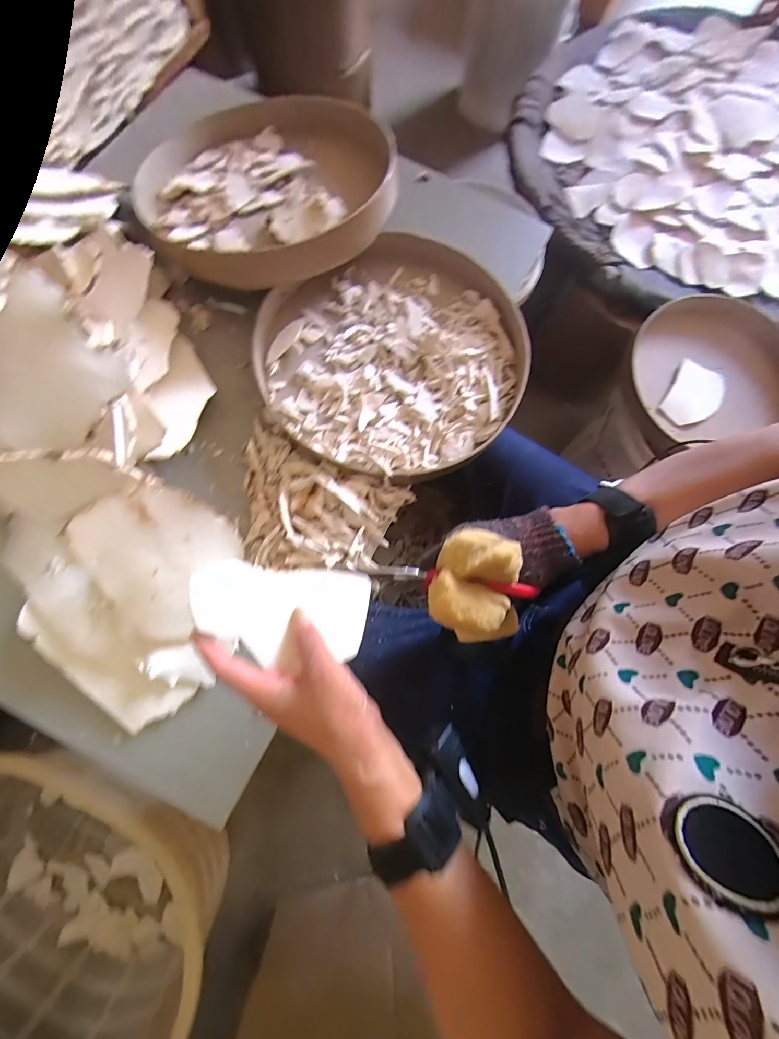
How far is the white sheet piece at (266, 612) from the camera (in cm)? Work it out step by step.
Opposite edges: (189, 604), (366, 624)
Actual size ≈ 14.3 cm
Apparent size = √((366 - 189)² + (624 - 604)²) = 178 px
Focal length ≈ 390 px
Distance from the camera = focal length × actual size / apparent size = 390 × 14.3 / 178 = 31.3 cm
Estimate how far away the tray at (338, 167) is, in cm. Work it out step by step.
Opposite edges: (129, 193), (398, 193)
Actual size ≈ 31.9 cm
Apparent size = 398 - 129 = 269 px
Distance from the camera = focal length × actual size / apparent size = 390 × 31.9 / 269 = 46.2 cm
